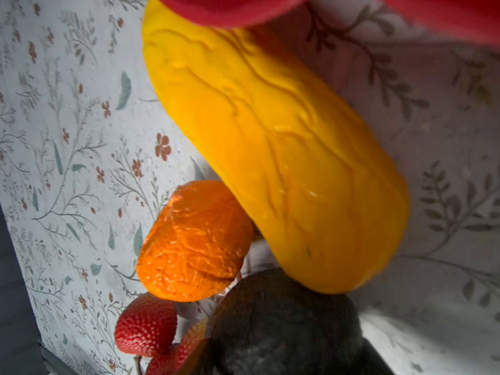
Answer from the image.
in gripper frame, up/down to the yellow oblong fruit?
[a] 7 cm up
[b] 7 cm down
a
